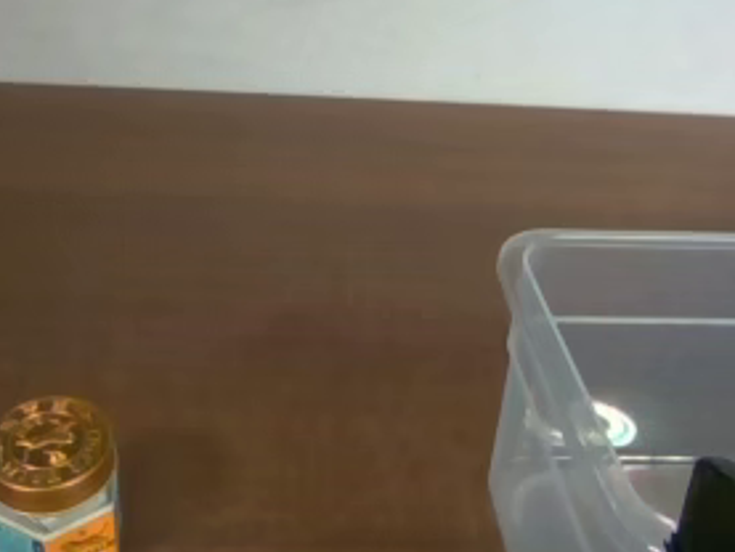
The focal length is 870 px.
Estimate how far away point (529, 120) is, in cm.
60.9
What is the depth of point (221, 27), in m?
0.611
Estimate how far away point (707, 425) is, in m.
0.319
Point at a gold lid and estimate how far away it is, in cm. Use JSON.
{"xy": [51, 439], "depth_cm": 26.2}
